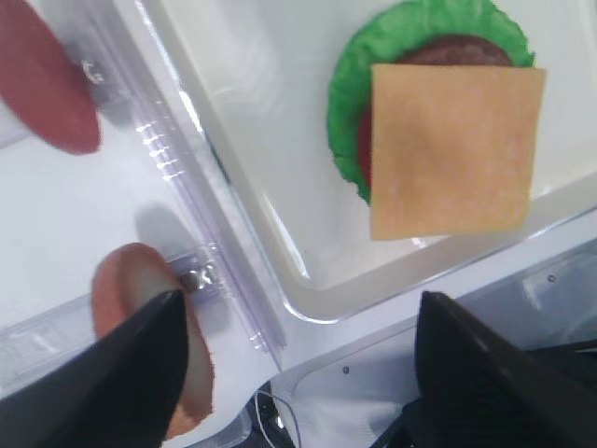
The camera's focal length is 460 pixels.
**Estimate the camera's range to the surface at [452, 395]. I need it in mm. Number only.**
97

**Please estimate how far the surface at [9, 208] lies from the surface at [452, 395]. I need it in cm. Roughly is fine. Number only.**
26

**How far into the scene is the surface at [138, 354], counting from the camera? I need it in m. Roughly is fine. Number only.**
0.09

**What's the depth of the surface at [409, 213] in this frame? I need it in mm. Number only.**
236

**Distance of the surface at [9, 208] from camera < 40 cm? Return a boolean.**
true

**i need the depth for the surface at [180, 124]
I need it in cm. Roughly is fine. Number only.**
26

